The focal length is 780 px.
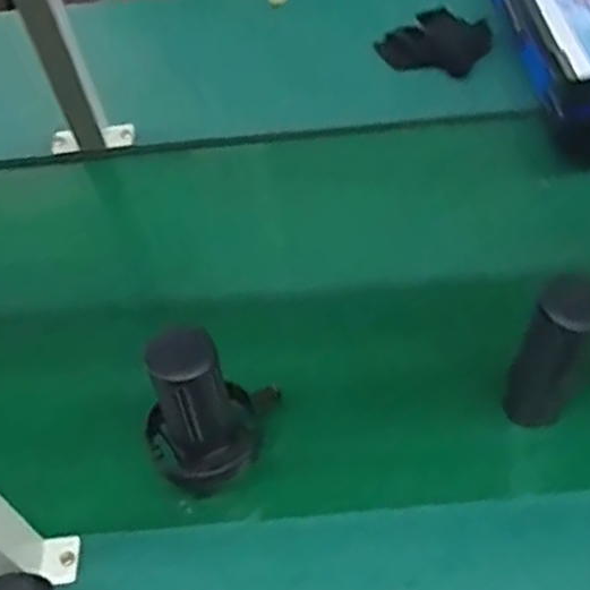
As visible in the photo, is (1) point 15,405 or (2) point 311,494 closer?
(2) point 311,494

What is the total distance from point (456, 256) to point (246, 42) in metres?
0.62

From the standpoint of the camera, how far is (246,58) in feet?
4.66

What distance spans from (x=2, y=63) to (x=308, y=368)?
3.210 ft

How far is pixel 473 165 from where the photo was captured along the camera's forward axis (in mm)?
1003

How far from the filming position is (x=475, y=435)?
2.393ft

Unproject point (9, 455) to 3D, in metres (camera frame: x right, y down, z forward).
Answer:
(-0.314, 0.178, 0.865)

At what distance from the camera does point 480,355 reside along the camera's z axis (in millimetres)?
778

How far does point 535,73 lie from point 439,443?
57.0 cm

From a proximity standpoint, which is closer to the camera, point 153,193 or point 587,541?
point 587,541

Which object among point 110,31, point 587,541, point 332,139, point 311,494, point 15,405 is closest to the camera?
point 587,541

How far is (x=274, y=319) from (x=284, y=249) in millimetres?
312

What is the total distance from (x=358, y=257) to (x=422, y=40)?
30.6 centimetres

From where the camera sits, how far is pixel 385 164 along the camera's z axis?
40.67 inches

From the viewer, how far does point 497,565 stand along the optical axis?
0.62 meters

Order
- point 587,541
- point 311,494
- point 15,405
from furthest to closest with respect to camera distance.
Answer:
point 15,405 → point 311,494 → point 587,541

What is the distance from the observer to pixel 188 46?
4.555 ft

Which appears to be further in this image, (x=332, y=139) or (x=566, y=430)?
(x=332, y=139)

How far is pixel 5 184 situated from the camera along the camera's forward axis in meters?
1.05

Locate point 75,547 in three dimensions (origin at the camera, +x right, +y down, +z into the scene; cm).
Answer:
(-18.7, 21.5, 66.1)

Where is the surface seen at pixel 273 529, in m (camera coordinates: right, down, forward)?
(-0.019, 0.201, 0.663)

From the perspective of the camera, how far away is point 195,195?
1060 mm

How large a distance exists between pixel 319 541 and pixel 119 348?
354mm
